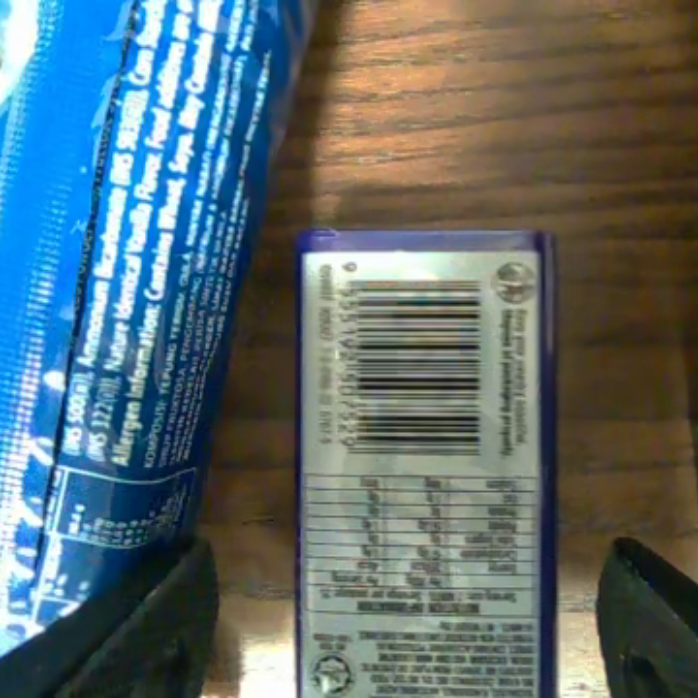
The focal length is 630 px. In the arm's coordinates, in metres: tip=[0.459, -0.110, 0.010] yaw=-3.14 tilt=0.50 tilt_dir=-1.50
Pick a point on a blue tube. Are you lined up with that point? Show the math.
Blue tube: at (68, 349)
Where the gripper would land: (396, 572)
Error right in the picture: about -0.039 m
Error up in the picture: about 0.032 m
Picture right, in the arm's axes = (cos(yaw), sin(yaw)) = (cos(-3.14), sin(-3.14)) = (-1.000, -0.002)
Picture up, in the arm's axes = (-sin(yaw), cos(yaw)) = (0.002, -1.000)
Move = error right * picture right + error up * picture up = -0.039 * (-1.000, -0.002) + 0.032 * (0.002, -1.000) = (0.039, -0.032) m
Target = tip + move = (0.459, -0.110) + (0.039, -0.032) = (0.498, -0.142) m
Distance to move = sqrt(0.039^2 + (-0.032)^2) = 0.050 m
Lined up (within 0.02 m)? 0.050 >= 0.02, so no
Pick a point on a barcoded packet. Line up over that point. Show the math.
Barcoded packet: at (427, 388)
Where the gripper would land: (396, 572)
Error right in the picture: about 0.005 m
Error up in the picture: about 0.028 m
Picture right, in the arm's axes = (cos(yaw), sin(yaw)) = (cos(-3.14), sin(-3.14)) = (-1.000, -0.002)
Picture up, in the arm's axes = (-sin(yaw), cos(yaw)) = (0.002, -1.000)
Move = error right * picture right + error up * picture up = 0.005 * (-1.000, -0.002) + 0.028 * (0.002, -1.000) = (-0.005, -0.028) m
Target = tip + move = (0.459, -0.110) + (-0.005, -0.028) = (0.454, -0.138) m
Distance to move = sqrt((-0.005)^2 + (-0.028)^2) = 0.028 m
Lined up before the move (within 0.02 m)? 0.028 >= 0.02, so no
